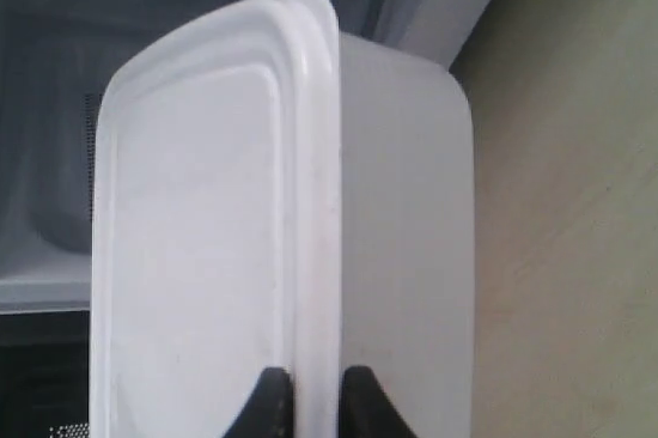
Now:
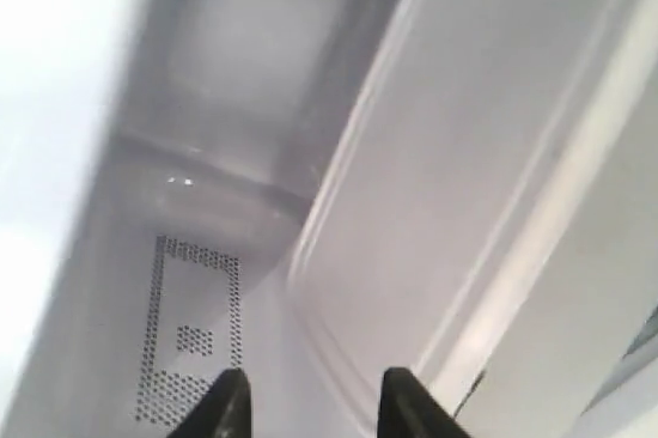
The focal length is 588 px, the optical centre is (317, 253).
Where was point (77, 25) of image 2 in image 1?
out of view
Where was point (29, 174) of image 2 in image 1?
out of view
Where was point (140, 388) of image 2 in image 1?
[93, 196]
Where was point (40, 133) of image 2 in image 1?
out of view
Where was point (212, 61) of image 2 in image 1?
out of view
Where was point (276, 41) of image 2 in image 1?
out of view
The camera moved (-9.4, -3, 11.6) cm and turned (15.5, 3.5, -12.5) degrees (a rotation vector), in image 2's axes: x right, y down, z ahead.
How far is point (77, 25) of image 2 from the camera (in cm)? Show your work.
In image 1: out of view, so can't triangulate
Depth ~ 9.2 cm
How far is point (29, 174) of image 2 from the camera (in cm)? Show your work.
In image 1: out of view, so can't triangulate
Depth ~ 10.9 cm
